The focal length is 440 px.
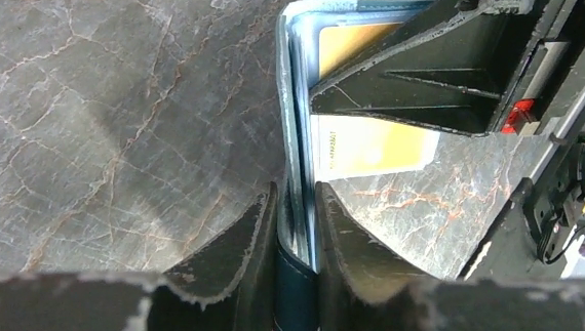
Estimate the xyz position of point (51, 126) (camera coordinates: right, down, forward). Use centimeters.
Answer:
(-8.9, -1.5, 16.5)

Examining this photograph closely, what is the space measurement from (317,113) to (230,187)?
0.054 metres

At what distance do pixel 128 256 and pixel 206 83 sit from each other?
8.1 cm

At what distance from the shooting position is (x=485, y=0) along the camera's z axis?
144mm

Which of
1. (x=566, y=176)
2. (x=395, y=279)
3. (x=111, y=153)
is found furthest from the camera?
(x=566, y=176)

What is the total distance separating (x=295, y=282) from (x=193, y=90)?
0.368 feet

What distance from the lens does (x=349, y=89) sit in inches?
7.34

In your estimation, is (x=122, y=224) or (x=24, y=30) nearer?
(x=24, y=30)

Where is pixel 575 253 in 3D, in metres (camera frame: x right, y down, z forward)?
(0.282, 0.088, 0.439)

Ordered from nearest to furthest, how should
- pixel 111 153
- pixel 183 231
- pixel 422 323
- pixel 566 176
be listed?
pixel 422 323
pixel 111 153
pixel 183 231
pixel 566 176

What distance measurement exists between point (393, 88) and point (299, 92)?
1.84 inches

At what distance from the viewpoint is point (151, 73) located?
18.5 cm

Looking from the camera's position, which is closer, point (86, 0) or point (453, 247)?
point (86, 0)

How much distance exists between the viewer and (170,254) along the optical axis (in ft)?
0.646

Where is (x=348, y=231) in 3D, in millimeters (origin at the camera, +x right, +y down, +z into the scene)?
(13, 15, 101)

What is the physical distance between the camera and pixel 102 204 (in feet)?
0.585

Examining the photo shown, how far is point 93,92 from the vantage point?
17.3 centimetres

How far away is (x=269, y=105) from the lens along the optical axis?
0.722ft

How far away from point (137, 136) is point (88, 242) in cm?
4.5

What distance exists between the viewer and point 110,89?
0.176 metres

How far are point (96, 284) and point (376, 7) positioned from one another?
0.526 feet

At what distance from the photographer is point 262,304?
0.083m

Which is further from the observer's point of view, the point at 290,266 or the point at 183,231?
the point at 183,231
